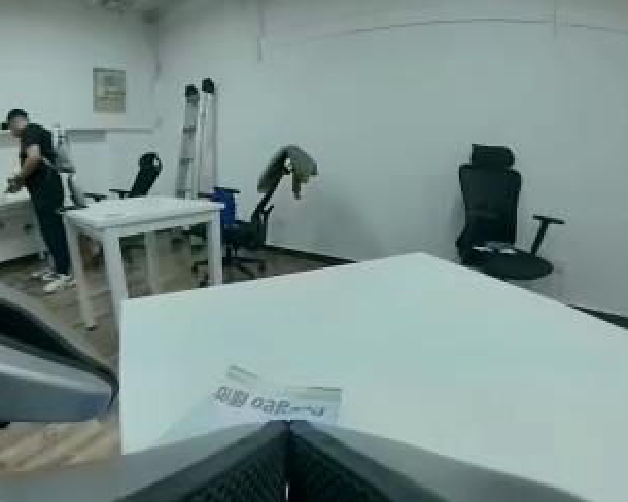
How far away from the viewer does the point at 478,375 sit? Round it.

~0.3 meters

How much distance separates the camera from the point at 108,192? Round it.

~3.4 meters

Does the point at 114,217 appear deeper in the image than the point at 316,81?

No

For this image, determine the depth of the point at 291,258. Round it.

~3.2 meters

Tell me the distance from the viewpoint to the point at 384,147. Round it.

~2.5 meters

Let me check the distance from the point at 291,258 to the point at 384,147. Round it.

~1.4 meters

